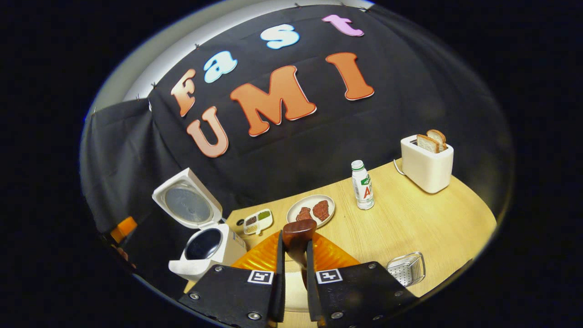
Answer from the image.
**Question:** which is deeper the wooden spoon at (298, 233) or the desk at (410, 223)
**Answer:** The desk, it's more distant.

